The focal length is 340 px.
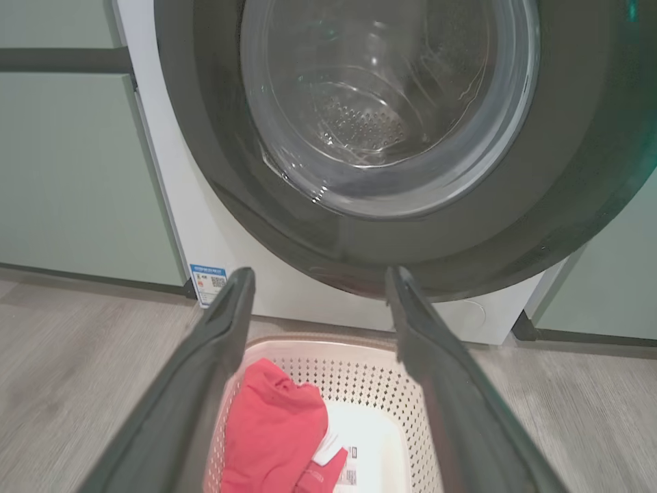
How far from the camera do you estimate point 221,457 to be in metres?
0.427

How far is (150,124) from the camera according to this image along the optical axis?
0.451 m

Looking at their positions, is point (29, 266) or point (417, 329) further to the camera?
point (29, 266)

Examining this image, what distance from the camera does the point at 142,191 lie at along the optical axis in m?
0.527

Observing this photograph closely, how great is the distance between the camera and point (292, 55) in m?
0.398

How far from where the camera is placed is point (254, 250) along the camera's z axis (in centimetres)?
57.0

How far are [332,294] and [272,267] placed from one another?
0.119m

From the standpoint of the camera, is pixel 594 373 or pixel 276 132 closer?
pixel 276 132

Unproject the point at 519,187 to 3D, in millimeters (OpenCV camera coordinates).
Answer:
(222, -69, 387)

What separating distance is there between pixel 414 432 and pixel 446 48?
0.500m

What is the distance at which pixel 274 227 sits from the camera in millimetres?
490

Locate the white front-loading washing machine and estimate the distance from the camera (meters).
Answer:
[175, 191], 0.515 meters

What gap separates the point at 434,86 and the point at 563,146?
0.511ft

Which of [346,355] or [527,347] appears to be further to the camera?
[527,347]

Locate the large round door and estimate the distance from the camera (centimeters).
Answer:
(579, 170), 35.1 centimeters

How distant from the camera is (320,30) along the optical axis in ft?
1.239

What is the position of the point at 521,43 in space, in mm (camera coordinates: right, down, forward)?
(206, -216, 344)

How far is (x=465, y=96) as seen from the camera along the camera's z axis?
0.390m

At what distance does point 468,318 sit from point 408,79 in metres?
0.416
